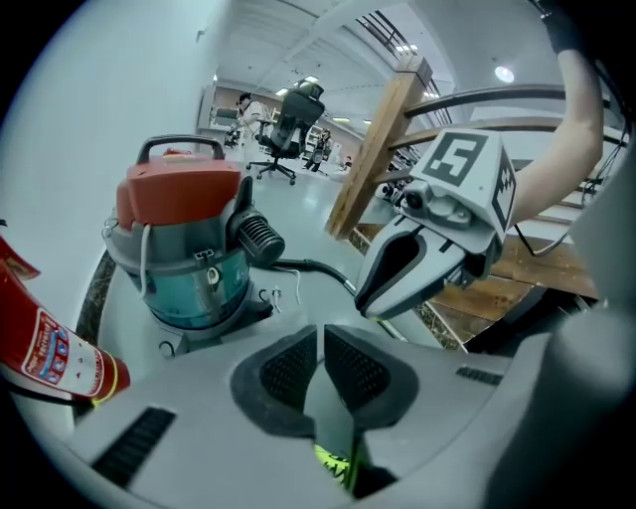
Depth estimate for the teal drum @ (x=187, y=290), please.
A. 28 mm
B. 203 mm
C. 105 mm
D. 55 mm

B

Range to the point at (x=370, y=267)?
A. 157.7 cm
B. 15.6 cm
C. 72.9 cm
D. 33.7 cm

B

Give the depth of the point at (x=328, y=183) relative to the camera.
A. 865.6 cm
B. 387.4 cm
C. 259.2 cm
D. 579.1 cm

C

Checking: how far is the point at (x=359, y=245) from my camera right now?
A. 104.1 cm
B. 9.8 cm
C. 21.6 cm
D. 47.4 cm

A

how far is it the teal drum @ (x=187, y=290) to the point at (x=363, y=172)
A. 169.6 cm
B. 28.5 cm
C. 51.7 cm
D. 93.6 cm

D

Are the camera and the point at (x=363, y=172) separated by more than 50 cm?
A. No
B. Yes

B

